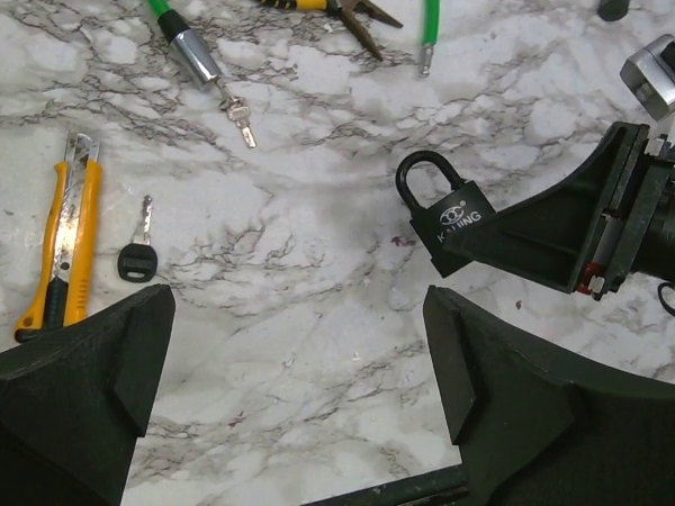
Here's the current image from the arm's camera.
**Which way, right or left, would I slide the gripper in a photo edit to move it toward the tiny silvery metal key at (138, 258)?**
left

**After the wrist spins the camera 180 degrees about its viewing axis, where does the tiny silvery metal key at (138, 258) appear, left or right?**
right

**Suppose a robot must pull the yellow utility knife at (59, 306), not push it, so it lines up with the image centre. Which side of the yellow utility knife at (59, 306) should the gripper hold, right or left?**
right

